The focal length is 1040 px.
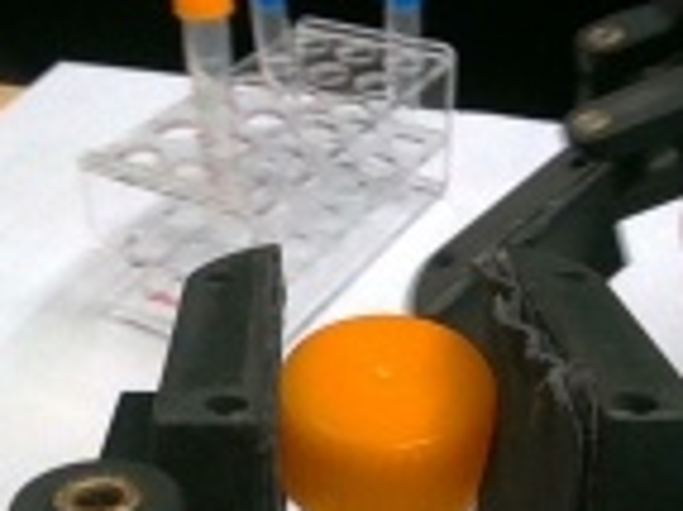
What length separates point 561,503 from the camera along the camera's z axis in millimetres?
80

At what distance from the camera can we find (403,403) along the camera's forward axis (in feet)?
0.32

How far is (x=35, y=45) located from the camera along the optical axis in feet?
4.68

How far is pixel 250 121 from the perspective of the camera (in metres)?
0.42

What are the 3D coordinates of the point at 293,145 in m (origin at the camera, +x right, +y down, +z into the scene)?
(-0.019, -0.043, 0.414)

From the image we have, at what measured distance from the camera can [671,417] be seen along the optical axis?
75mm

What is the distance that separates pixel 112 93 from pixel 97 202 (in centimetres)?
12.5

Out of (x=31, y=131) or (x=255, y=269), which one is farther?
(x=31, y=131)

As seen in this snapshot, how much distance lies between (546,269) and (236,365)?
32 mm

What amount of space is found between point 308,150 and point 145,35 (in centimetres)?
93.7

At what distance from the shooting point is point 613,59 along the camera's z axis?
0.612ft

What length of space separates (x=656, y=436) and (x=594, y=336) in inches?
0.52

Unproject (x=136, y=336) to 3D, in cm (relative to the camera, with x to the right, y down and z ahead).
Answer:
(-8.2, 3.3, 41.1)

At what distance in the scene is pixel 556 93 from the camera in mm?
1037

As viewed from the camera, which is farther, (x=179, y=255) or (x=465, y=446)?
(x=179, y=255)

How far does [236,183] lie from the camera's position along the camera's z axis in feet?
1.23

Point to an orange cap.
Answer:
(384,422)

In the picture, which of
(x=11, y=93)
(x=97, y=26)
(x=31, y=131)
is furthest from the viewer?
(x=97, y=26)
